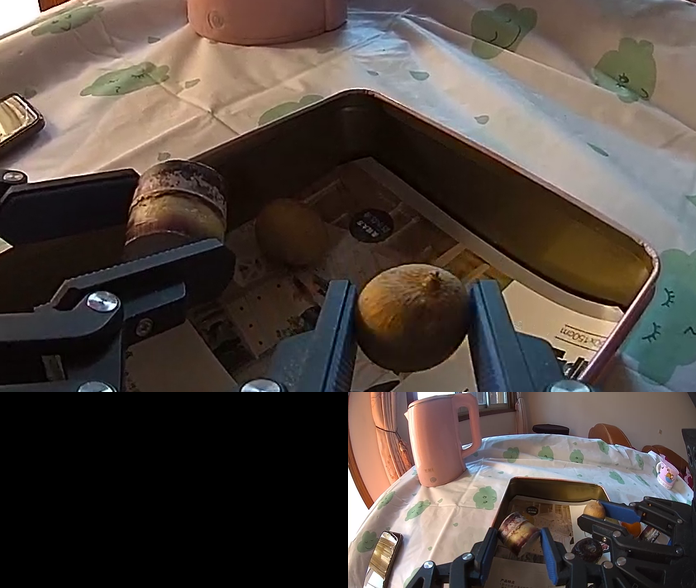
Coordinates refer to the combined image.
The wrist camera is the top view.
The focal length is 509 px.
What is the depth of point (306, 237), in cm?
18.6
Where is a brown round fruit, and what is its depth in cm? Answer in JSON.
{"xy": [413, 317], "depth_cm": 10.4}
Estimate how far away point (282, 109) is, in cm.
28.8
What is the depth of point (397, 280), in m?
0.109
